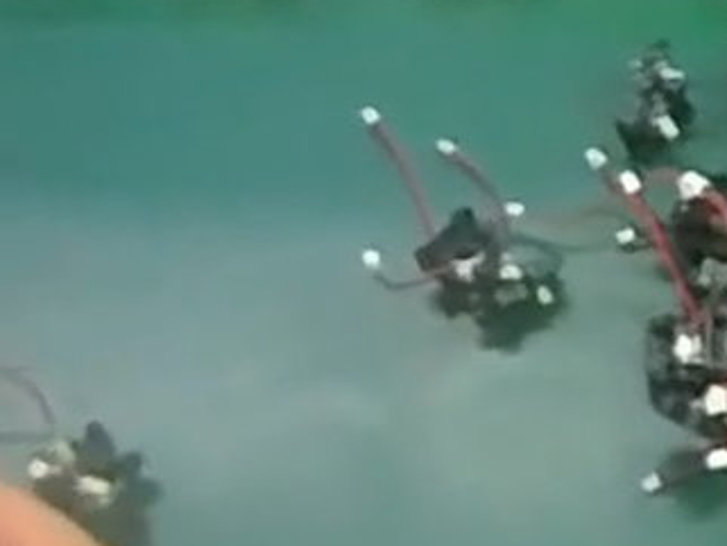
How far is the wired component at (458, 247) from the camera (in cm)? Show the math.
Opposite edges: (358, 112), (563, 309)
Real size ≈ 8.2 cm
Size in the image = √((563 - 358)² + (309 - 112)²) = 284 px
Focal length ≈ 1710 px
Depth = focal length × real size / size in the image = 1710 × 8.2 / 284 = 49.4 cm
